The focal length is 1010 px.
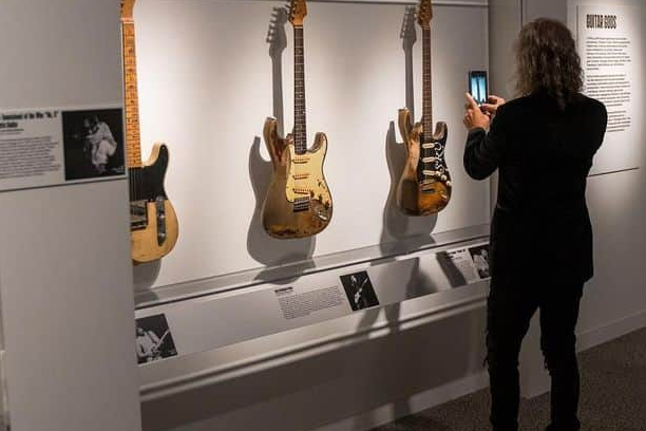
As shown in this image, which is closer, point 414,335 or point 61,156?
point 61,156

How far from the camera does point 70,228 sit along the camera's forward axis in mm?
2658

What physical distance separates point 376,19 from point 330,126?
0.47 meters

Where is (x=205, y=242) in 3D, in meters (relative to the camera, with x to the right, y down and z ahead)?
(-0.40, 0.09, 3.51)

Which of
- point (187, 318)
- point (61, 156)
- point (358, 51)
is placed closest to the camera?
point (61, 156)

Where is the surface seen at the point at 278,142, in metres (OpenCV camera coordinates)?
(-0.16, -0.26, 3.56)

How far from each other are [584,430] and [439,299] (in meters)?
0.80

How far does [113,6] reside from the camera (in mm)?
2674

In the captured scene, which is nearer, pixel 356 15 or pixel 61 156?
pixel 61 156

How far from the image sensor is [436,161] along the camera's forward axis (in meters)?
4.05

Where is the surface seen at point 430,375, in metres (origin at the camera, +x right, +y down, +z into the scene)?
(0.46, 0.69, 4.35)

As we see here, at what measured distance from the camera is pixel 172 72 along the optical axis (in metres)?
3.35

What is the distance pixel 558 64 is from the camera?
312cm

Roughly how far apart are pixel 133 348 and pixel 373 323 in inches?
56.2

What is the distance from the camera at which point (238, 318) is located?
133 inches

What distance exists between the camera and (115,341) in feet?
9.19

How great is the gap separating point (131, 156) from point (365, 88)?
1.08 m

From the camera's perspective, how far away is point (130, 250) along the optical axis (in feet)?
9.13

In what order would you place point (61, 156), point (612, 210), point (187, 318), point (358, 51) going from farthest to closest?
point (612, 210)
point (358, 51)
point (187, 318)
point (61, 156)

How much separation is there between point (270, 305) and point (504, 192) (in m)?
0.87

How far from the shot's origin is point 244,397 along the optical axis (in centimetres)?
374

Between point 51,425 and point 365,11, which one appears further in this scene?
point 365,11

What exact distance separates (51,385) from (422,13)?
6.86 feet
